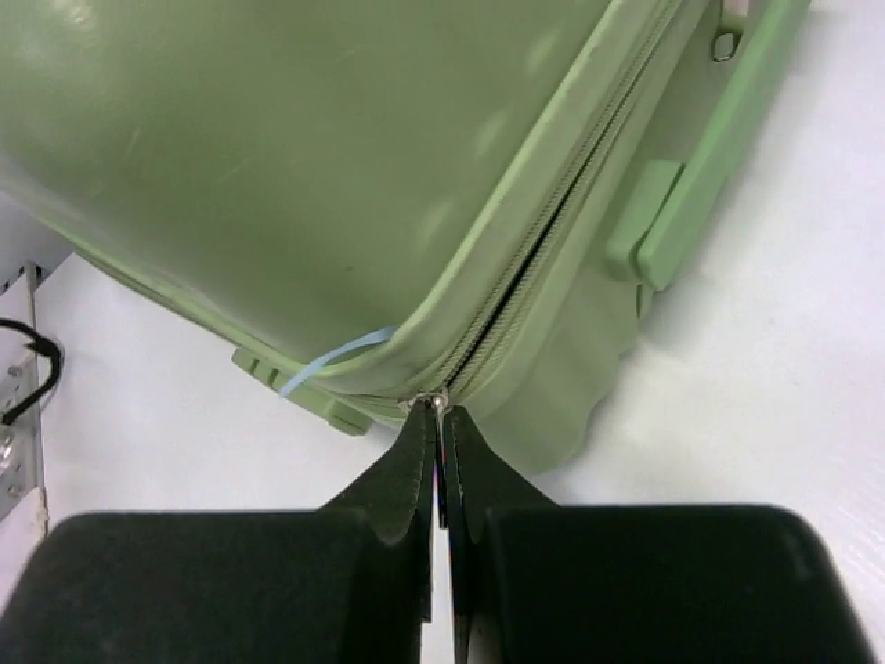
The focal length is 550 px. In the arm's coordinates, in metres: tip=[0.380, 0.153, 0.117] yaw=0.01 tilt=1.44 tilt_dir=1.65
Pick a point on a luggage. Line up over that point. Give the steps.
Luggage: pixel (465, 180)
Going straight down, the gripper lands at: (577, 520)
Offset right in the picture ≈ 0.024 m (measured parallel to the ground, though from here the point appears left of the landing spot)
Offset up in the picture ≈ 0.052 m
Picture right, in the arm's axes = (cos(yaw), sin(yaw)) = (cos(0.01), sin(0.01)) = (1.000, 0.010)
Picture up, in the arm's axes = (-sin(yaw), cos(yaw)) = (-0.010, 1.000)
Move = offset right * picture right + offset up * picture up = 0.024 * (1.000, 0.010) + 0.052 * (-0.010, 1.000) = (0.023, 0.052) m
Goal = tip + move = (0.380, 0.153) + (0.023, 0.052) = (0.403, 0.205) m
Distance to move = sqrt(0.023^2 + 0.052^2) = 0.057 m
Already lined up (within 0.02 m)? 0.057 >= 0.02, so no
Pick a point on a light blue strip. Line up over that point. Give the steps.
Light blue strip: pixel (376, 338)
Going straight down, the gripper lands at: (577, 520)
Offset right in the picture ≈ -0.008 m
Offset up in the picture ≈ 0.017 m
Picture right, in the arm's axes = (cos(yaw), sin(yaw)) = (cos(0.01), sin(0.01)) = (1.000, 0.010)
Picture up, in the arm's axes = (-sin(yaw), cos(yaw)) = (-0.010, 1.000)
Move = offset right * picture right + offset up * picture up = -0.008 * (1.000, 0.010) + 0.017 * (-0.010, 1.000) = (-0.008, 0.017) m
Goal = tip + move = (0.380, 0.153) + (-0.008, 0.017) = (0.372, 0.170) m
Distance to move = sqrt((-0.008)^2 + 0.017^2) = 0.019 m
Already lined up (within 0.02 m)? 0.019 < 0.02, so yes
